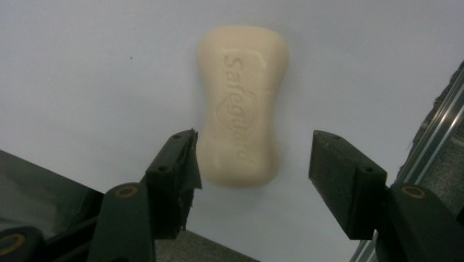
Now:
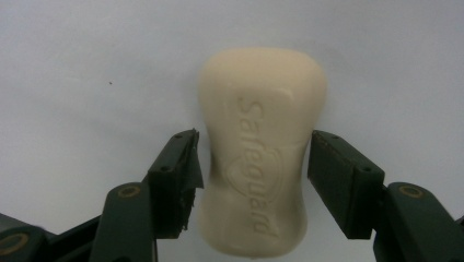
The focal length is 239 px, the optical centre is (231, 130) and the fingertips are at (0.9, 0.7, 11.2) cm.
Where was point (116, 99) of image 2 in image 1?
[135, 70]
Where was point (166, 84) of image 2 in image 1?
[174, 57]
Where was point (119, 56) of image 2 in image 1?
[139, 37]
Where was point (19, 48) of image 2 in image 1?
[64, 32]
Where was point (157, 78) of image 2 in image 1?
[166, 53]
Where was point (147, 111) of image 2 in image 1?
[158, 79]
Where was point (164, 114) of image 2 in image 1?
[171, 80]
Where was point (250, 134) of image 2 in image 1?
[233, 82]
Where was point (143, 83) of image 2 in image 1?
[156, 57]
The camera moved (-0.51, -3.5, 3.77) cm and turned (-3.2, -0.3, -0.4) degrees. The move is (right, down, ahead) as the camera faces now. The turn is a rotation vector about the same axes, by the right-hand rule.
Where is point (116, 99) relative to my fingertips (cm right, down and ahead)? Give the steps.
Match in image 1: (135, 70)
Lens distortion: small
Without the rotation = (135, 70) rotated by (3.2, 0.3, 0.4) degrees = (135, 55)
Shift in y = 55 - 99 = -44 px
Pixels from centre = 55 - 130 = -75 px
Depth = (focal length × move down - pixels from centre × move ahead) / shift = (239 × (-3.5) - (-75) × 3.77) / (-44) = (-836.5 - (-282.75)) / (-44) = -553.75 / (-44) = 12.6 cm
Right of the camera = (x - centre x) × depth / focal length = (116 - 231) × 12.6 / 239 = -6.1 cm
Down from the camera = (y - centre y) × depth / focal length = (99 - 130) × 12.6 / 239 = -1.6 cm
Offset = (right, down, depth) - fingertips = (-6.1, -1.6, 12.6) - (0.9, 0.7, 11.2) = (-7.0, -2.3, 1.4) cm
Between the fingers? no
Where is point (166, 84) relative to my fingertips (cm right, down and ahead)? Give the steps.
Match in image 1: (174, 57)
Lens distortion: small
Without the rotation = (174, 57) rotated by (3.2, 0.3, 0.4) degrees = (175, 42)
Shift in y = 42 - 84 = -42 px
Pixels from centre = 42 - 130 = -88 px
Depth = (focal length × move down - pixels from centre × move ahead) / shift = (239 × (-3.5) - (-88) × 3.77) / (-42) = (-836.5 - (-331.76)) / (-42) = -504.74 / (-42) = 12.0 cm
Right of the camera = (x - centre x) × depth / focal length = (166 - 231) × 12.0 / 239 = -3.3 cm
Down from the camera = (y - centre y) × depth / focal length = (84 - 130) × 12.0 / 239 = -2.3 cm
Offset = (right, down, depth) - fingertips = (-3.3, -2.3, 12.0) - (0.9, 0.7, 11.2) = (-4.2, -3.0, 0.8) cm
Between the fingers? no
